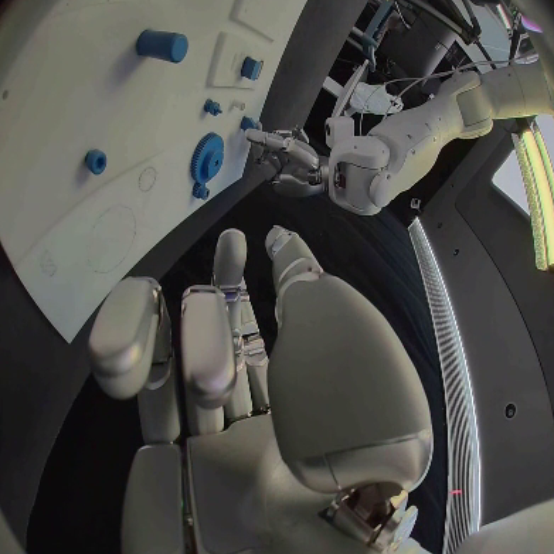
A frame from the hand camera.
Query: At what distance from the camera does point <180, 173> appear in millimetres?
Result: 219
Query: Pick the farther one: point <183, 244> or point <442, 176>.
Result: point <442, 176>
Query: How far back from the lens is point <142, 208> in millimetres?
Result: 183
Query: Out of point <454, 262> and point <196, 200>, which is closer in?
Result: point <196, 200>
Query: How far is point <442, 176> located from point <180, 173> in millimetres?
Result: 3534
